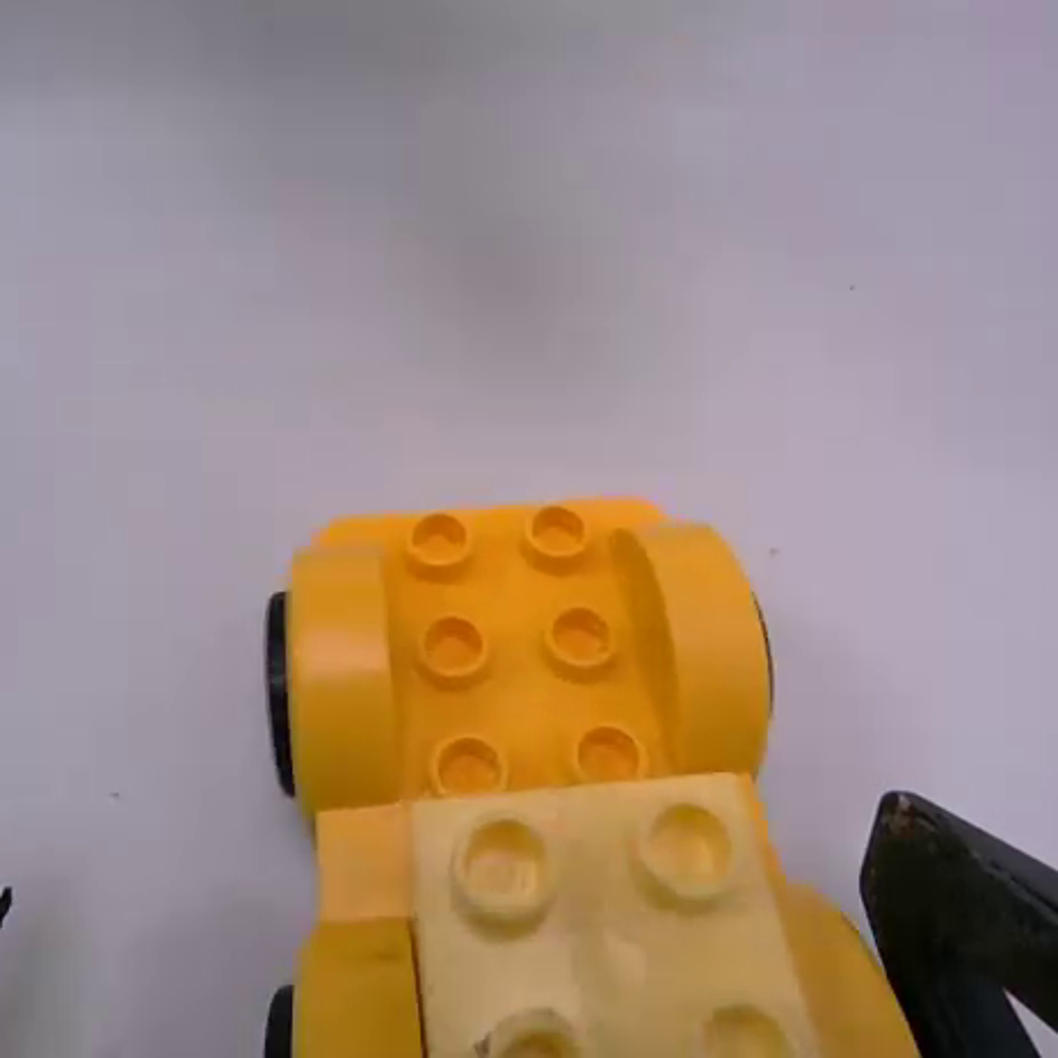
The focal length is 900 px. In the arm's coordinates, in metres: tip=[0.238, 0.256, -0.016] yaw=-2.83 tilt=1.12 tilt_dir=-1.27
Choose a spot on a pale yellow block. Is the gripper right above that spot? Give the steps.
Pale yellow block: at (604, 885)
Spot straight below the gripper: (429, 848)
Error right in the image: about 0.015 m
Error up in the image: about -0.008 m
Image right, in the arm's axes = (cos(yaw), sin(yaw)) = (cos(-2.83), sin(-2.83)) = (-0.952, -0.307)
Image up, in the arm's axes = (-sin(yaw), cos(yaw)) = (0.307, -0.952)
Move = error right * image right + error up * image up = 0.015 * (-0.952, -0.307) + (-0.008) * (0.307, -0.952) = (-0.017, 0.003) m
Target = tip + move = (0.238, 0.256) + (-0.017, 0.003) = (0.221, 0.259) m
Length of the move = sqrt((-0.017)^2 + 0.003^2) = 0.017 m
Lined up (within 0.02 m)? 0.017 < 0.02, so yes
